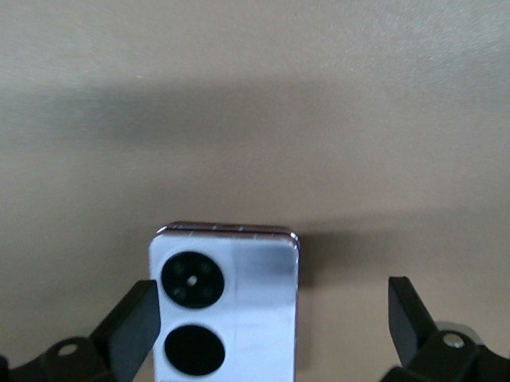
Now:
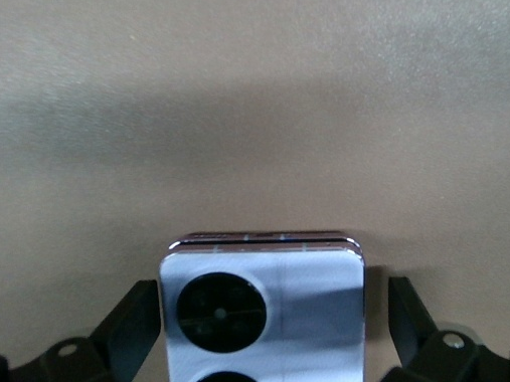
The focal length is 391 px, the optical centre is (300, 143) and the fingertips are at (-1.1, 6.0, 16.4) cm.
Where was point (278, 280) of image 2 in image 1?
[234, 260]
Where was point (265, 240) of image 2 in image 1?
[227, 230]
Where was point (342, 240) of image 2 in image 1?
[284, 233]
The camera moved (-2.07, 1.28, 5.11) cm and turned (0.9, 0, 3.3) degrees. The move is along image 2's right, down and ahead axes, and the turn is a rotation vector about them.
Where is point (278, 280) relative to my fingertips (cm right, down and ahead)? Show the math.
Same point in image 1: (234, 260)
Lens distortion: small
With the camera's turn undone = (234, 260) rotated by (-0.9, 0, -3.3) degrees = (241, 270)
Disparity in x = 241 - 278 = -37 px
Pixels from centre = 241 - 300 = -59 px
Depth = (focal length * move right - pixels from centre * move ahead) / disparity = (391 * (-2.07) - (-59) * 5.11) / (-37) = (-809.37 - (-301.49)) / (-37) = -507.88 / (-37) = 13.7 cm
Right of the camera = (x - centre x) * depth / focal length = (278 - 300) * 13.7 / 391 = -0.8 cm
Down from the camera = (y - centre y) * depth / focal length = (280 - 143) * 13.7 / 391 = 4.8 cm
From the fingertips = (right, down, depth) - fingertips = (-0.8, 4.8, 13.7) - (-1.1, 6.0, 16.4) = (0.3, -1.2, -2.7) cm
Is that point where the fingertips would close? maybe
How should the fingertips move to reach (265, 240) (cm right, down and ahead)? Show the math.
Same point in image 1: (227, 230)
Lens distortion: small
With the camera's turn undone = (227, 230) rotated by (-0.9, 0, -3.3) degrees = (232, 241)
Disparity in x = 232 - 265 = -33 px
Pixels from centre = 232 - 300 = -68 px
Depth = (focal length * move right - pixels from centre * move ahead) / disparity = (391 * (-2.07) - (-68) * 5.11) / (-33) = (-809.37 - (-347.48)) / (-33) = -461.89 / (-33) = 14.0 cm
Right of the camera = (x - centre x) * depth / focal length = (265 - 300) * 14.0 / 391 = -1.3 cm
Down from the camera = (y - centre y) * depth / focal length = (240 - 143) * 14.0 / 391 = 3.5 cm
From the fingertips = (right, down, depth) - fingertips = (-1.3, 3.5, 14.0) - (-1.1, 6.0, 16.4) = (-0.2, -2.5, -2.4) cm
Is that point where the fingertips would close? no
